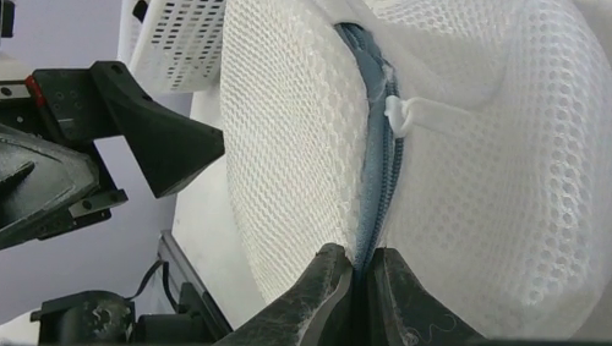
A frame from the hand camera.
what is distance of the spot at column 156, row 340 to the camera -> Its depth is about 53.7 cm.
i need the depth for the spot at column 140, row 259 -> About 83.8 cm from the camera.
Check whether the distance from the camera to the spot at column 523, row 89 exceeds 10 cm. -> yes
Quick one: depth of the spot at column 181, row 296? -> 66.4 cm or so.
When you look at this picture and think about how far things are from the camera, which would you say is nearer, the spot at column 410, row 89 or the spot at column 169, row 175? -> I'd say the spot at column 410, row 89.
